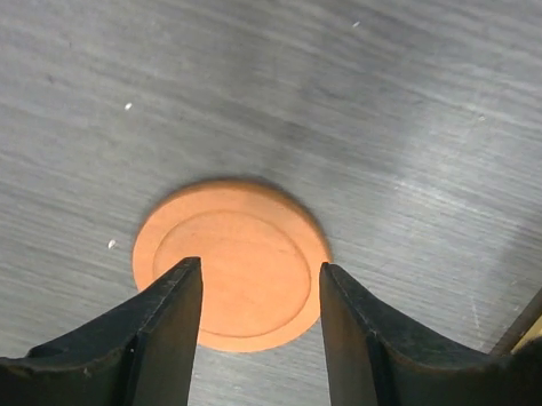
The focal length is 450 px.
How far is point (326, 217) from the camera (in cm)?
18.8
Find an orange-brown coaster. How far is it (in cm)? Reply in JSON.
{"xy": [261, 246], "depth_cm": 19.1}
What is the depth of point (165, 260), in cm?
19.7
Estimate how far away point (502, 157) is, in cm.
17.0
